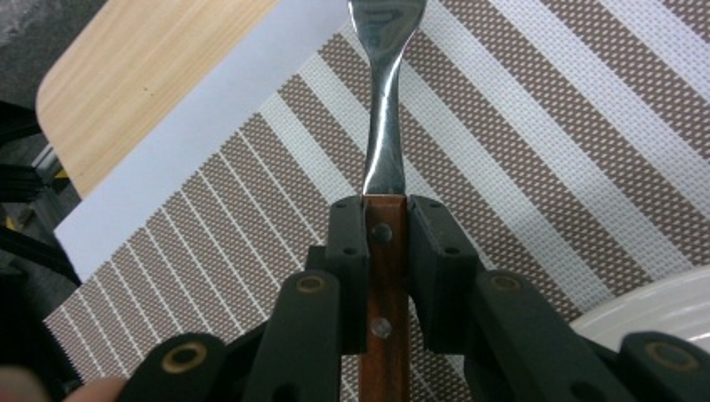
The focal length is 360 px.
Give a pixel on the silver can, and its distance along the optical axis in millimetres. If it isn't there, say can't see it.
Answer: can't see it
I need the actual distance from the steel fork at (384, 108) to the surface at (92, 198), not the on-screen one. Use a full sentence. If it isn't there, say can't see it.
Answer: The steel fork at (384, 108) and the surface at (92, 198) are 164 millimetres apart.
